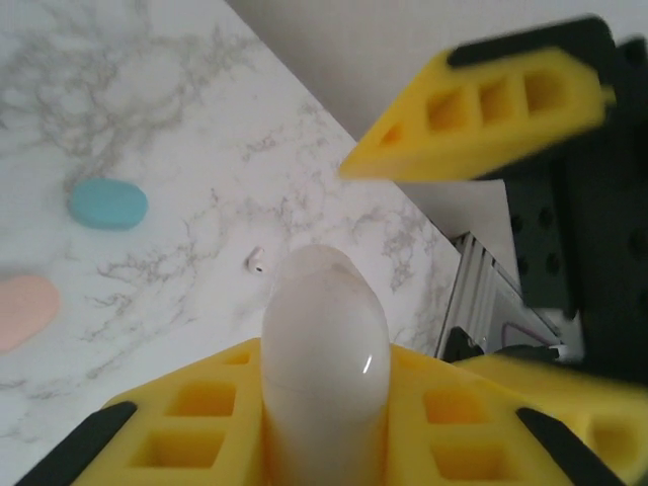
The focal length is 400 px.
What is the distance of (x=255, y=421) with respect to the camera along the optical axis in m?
0.057

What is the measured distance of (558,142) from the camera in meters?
0.104

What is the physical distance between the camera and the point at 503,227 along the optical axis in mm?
695

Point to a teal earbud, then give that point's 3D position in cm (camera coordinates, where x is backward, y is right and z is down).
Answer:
(106, 204), at (-33.0, -18.1, -3.2)

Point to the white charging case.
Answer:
(324, 339)

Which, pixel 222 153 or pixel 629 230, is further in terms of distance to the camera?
pixel 222 153

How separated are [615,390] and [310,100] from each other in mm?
569

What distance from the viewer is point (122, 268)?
34.0 centimetres

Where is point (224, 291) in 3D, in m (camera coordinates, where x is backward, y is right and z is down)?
(-0.390, -0.097, 0.048)

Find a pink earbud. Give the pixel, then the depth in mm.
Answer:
(20, 309), 266 mm

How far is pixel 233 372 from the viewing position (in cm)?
7.0

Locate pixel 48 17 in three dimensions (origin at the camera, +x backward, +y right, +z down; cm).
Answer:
(-39.0, -27.3, -22.4)

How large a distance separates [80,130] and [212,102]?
0.158 m

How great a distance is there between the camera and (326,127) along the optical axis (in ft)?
1.948

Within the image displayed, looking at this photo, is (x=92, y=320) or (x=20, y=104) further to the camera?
(x=20, y=104)

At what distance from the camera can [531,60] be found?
0.093 meters

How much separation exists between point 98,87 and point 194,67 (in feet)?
0.416

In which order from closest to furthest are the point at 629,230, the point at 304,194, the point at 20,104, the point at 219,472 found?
the point at 219,472, the point at 629,230, the point at 20,104, the point at 304,194

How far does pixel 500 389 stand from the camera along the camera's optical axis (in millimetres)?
65

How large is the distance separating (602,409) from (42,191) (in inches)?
15.27
